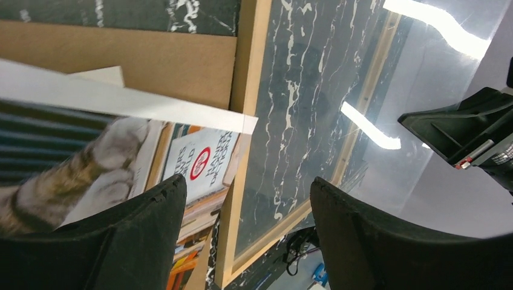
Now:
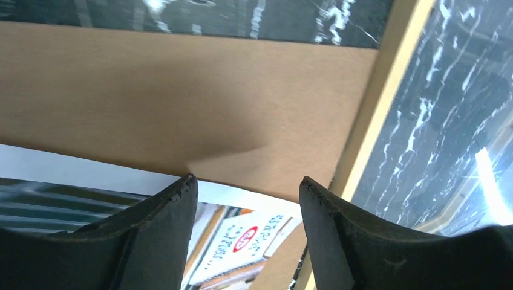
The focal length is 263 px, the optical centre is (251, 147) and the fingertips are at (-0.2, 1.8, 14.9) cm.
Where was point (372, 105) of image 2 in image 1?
[241, 88]
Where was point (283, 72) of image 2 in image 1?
[142, 59]
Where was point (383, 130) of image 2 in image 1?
[260, 111]
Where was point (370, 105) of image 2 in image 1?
[240, 89]
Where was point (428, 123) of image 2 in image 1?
[298, 102]
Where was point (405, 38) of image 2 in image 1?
[254, 26]
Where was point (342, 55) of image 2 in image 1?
[201, 42]
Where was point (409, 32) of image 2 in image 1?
[256, 21]
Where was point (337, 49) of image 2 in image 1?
[194, 37]
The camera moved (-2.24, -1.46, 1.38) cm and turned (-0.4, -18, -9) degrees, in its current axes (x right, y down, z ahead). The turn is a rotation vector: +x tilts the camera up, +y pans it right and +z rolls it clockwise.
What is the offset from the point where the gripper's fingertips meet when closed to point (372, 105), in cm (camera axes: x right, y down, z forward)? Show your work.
Same point in image 1: (241, 88)
Lens distortion: small
Corrected for the turn = (241, 88) rotated by (0.4, 18, 9) degrees = (335, 89)
Parallax in x = 335 − 372 = -37 px
Pixels from centre = 335 − 251 = 84 px
Depth = (focal length × move right − pixels from centre × move ahead) ÷ parallax = (263 × (-2.24) − 84 × 1.38) ÷ (-37) = (-589.12 − 115.92) ÷ (-37) = -705.04 ÷ (-37) = 19.1 cm
Right of the camera = (x − centre x) × depth ÷ focal length = (372 − 251) × 19.1 ÷ 263 = 8.8 cm
Down from the camera = (y − centre y) × depth ÷ focal length = (105 − 147) × 19.1 ÷ 263 = -3.1 cm
Offset = (right, down, depth) − fingertips = (8.8, -3.1, 19.1) − (-0.2, 1.8, 14.9) = (9.0, -4.9, 4.2) cm
Between the fingers? no
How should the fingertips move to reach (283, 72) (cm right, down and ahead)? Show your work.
Same point in image 1: (142, 59)
Lens distortion: small
Corrected for the turn = (142, 59) rotated by (0.4, 18, 9) degrees = (244, 54)
Parallax in x = 244 − 283 = -39 px
Pixels from centre = 244 − 251 = -7 px
Depth = (focal length × move right − pixels from centre × move ahead) ÷ parallax = (263 × (-2.24) − (-7) × 1.38) ÷ (-39) = (-589.12 − (-9.66)) ÷ (-39) = -579.46 ÷ (-39) = 14.9 cm
Right of the camera = (x − centre x) × depth ÷ focal length = (283 − 251) × 14.9 ÷ 263 = 1.8 cm
Down from the camera = (y − centre y) × depth ÷ focal length = (72 − 147) × 14.9 ÷ 263 = -4.2 cm
Offset = (right, down, depth) − fingertips = (1.8, -4.2, 14.9) − (-0.2, 1.8, 14.9) = (2.0, -6.0, 0.0) cm
Between the fingers? no
